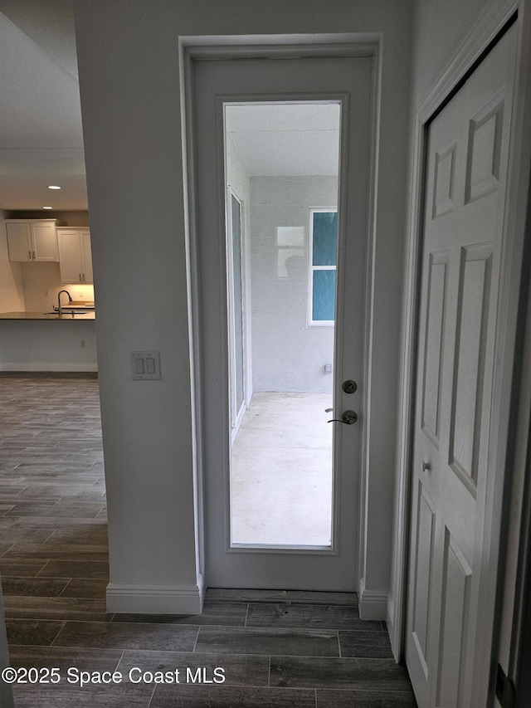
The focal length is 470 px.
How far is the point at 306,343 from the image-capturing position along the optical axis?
2.70 m

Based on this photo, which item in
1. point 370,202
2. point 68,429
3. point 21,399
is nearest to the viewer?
point 370,202

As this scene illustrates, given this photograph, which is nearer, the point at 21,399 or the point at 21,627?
the point at 21,627

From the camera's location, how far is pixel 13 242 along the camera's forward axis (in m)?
8.13

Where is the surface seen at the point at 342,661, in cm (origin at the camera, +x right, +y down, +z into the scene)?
(30, 121, 184)

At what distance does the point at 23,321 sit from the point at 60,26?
5.85 m

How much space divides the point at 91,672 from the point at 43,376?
6.08m

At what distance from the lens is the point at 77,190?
6.38 meters

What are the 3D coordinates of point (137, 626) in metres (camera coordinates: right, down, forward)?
(-0.56, 1.19, 2.05)

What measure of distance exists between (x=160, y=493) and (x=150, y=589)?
1.52 ft

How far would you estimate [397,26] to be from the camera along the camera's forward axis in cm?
170

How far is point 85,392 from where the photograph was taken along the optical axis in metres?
6.26

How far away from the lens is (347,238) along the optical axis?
1.95 m

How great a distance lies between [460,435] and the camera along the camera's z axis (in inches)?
47.7

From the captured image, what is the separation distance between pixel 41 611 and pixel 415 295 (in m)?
2.15

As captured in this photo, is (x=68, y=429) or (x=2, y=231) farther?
(x=2, y=231)

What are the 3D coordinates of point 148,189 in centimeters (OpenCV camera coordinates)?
(-46, -65, 185)

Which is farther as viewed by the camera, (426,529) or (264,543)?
(264,543)

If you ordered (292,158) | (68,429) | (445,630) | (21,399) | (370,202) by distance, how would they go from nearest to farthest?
(445,630), (370,202), (292,158), (68,429), (21,399)

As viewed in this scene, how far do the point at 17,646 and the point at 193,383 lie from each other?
4.29ft

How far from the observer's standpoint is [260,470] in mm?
2326

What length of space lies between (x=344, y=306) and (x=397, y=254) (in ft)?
1.02

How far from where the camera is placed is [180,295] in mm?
1916
